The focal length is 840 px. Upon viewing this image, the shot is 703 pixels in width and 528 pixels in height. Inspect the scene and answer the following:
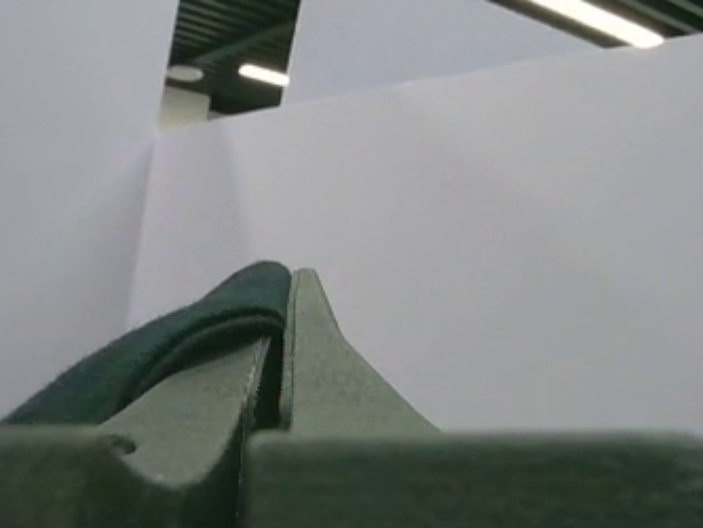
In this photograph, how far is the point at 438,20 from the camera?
3.400ft

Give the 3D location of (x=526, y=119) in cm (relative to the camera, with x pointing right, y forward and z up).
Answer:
(9.6, 45.7, 8.0)

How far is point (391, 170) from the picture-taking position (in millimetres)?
550

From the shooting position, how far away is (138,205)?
902mm

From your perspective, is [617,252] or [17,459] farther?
[617,252]

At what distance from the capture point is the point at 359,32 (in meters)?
0.973

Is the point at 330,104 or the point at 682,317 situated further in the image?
the point at 330,104

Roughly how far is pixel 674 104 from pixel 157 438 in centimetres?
35.7

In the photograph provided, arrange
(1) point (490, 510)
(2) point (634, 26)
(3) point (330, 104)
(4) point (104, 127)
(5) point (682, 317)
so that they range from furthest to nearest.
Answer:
(2) point (634, 26)
(4) point (104, 127)
(3) point (330, 104)
(5) point (682, 317)
(1) point (490, 510)

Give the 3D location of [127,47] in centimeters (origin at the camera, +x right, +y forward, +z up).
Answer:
(-24.2, 87.3, 23.3)

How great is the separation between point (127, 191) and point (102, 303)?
4.82 inches

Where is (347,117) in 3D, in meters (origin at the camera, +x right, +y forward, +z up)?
(-0.003, 0.599, 0.107)

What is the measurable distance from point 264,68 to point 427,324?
373.0 cm

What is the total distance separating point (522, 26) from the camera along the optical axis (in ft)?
3.677

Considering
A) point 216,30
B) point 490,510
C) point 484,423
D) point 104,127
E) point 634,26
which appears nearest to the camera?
point 490,510

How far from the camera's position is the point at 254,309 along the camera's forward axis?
0.123 meters

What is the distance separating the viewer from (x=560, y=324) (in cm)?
42.5

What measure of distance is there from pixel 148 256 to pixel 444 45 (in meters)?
0.458

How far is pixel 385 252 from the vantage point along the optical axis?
546 mm

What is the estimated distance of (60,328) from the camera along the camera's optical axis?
867 millimetres

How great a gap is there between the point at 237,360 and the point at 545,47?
3.688ft

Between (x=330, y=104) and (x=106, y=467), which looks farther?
(x=330, y=104)

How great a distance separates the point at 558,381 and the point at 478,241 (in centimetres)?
9.4
